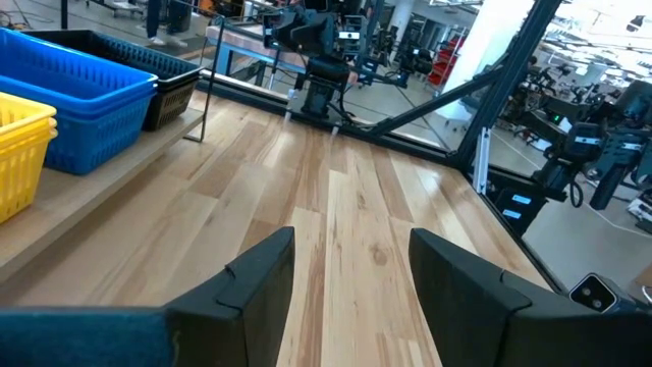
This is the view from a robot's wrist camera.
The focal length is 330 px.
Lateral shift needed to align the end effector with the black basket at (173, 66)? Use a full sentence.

The lateral move that lines the hand up with the black basket at (173, 66) is 21.6 cm left.

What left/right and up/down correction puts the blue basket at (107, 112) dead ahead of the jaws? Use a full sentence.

The lateral and vertical move bringing the gripper in line with the blue basket at (107, 112) is 18.6 cm left and 2.2 cm up.

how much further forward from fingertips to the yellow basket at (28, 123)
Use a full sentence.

Ignoring sideways offset, the yellow basket at (28, 123) is ahead of the fingertips along the gripper's axis by 9.5 cm.

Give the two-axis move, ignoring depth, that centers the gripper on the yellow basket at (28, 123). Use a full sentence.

Before approaching the yellow basket at (28, 123), the arm must first move 18.6 cm left and 2.5 cm up.

